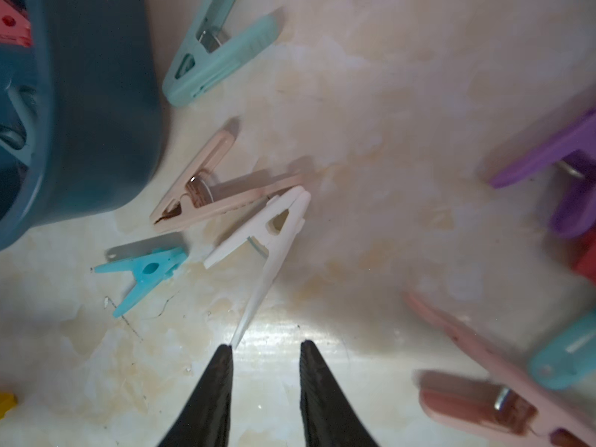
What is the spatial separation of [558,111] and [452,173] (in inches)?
1.53

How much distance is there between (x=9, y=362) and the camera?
0.168m

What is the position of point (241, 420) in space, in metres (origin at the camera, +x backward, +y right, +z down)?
(-0.140, -0.032, 0.103)

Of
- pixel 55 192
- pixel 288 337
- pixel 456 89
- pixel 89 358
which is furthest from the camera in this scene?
pixel 89 358

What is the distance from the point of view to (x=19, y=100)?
122mm

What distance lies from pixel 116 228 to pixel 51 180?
8.2 cm

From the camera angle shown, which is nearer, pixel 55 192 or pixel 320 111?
pixel 55 192

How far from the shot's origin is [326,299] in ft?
0.411

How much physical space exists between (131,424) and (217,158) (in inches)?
6.69

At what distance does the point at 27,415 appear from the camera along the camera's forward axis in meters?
0.170

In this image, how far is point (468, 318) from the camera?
0.117m

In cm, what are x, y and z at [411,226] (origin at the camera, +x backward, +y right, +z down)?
(-11.6, 4.8, 0.1)

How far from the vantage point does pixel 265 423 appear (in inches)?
5.41

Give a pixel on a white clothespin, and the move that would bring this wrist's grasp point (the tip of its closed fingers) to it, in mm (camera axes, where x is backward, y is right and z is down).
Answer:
[266, 232], offset (-27, -5, -44)

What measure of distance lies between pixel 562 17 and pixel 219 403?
6.68 inches

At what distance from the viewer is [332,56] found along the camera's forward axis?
114 millimetres

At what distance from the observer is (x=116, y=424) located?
0.156m

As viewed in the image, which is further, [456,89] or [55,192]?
[456,89]
